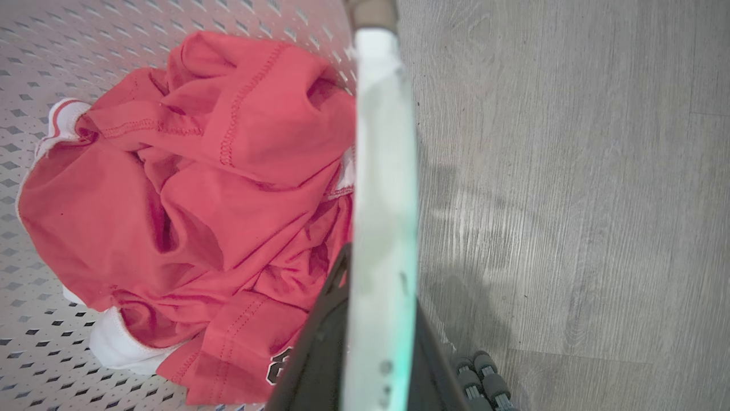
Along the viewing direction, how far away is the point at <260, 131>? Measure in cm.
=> Depth: 12.1 centimeters.
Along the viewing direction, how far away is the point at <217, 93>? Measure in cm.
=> Depth: 13.7 centimeters.
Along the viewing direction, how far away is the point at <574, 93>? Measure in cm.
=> Depth: 33.3 centimeters.
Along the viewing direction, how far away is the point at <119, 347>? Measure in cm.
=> Depth: 16.1 centimeters.
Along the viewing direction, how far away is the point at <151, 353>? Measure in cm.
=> Depth: 16.0 centimeters.
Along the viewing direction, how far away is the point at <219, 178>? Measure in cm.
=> Depth: 14.0 centimeters.
